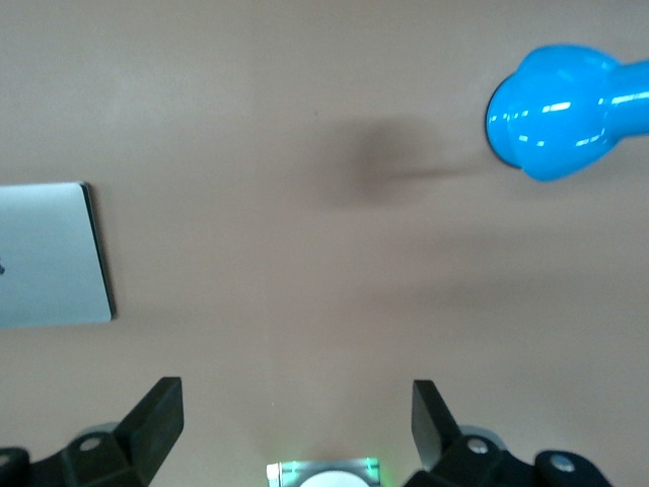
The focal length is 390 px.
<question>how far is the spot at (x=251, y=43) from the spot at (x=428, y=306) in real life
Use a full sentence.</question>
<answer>The real-world distance between the spot at (x=428, y=306) and the spot at (x=251, y=43) is approximately 463 millimeters.</answer>
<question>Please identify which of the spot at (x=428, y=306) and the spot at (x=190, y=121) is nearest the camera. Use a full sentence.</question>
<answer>Between the spot at (x=428, y=306) and the spot at (x=190, y=121), the one closer to the camera is the spot at (x=190, y=121).</answer>
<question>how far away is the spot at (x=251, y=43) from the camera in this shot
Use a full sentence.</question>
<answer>In this image, the depth of the spot at (x=251, y=43) is roughly 521 millimeters.</answer>
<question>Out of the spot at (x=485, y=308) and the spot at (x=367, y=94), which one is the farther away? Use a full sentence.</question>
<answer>Given the spot at (x=485, y=308) and the spot at (x=367, y=94), the farther one from the lens is the spot at (x=485, y=308).</answer>
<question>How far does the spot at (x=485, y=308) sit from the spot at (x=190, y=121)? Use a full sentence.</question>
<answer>From the spot at (x=190, y=121) to the spot at (x=485, y=308) it is 530 millimeters.</answer>
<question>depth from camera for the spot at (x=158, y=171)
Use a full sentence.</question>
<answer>The depth of the spot at (x=158, y=171) is 556 millimeters.</answer>
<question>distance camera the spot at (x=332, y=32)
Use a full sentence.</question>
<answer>Seen from the camera, the spot at (x=332, y=32) lies at a depth of 523 millimeters.</answer>
